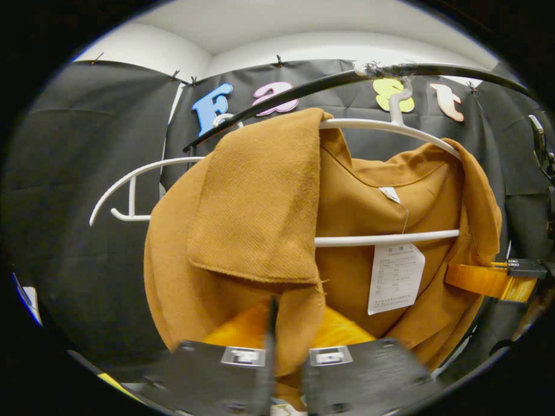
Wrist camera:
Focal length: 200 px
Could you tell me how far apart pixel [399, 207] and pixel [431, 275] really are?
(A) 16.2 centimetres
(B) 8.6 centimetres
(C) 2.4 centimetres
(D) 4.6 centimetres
B
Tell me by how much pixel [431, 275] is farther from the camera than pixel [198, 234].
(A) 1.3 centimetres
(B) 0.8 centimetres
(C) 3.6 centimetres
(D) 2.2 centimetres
C
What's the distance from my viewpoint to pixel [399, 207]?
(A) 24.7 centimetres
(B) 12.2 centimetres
B
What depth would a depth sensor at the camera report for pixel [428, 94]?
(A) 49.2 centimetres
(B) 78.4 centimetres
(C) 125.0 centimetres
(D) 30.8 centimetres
A
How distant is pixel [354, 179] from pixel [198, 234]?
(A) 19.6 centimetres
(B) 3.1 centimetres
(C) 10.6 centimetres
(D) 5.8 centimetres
C
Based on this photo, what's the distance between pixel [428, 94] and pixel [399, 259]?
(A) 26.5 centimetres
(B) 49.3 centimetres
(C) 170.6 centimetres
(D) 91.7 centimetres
D
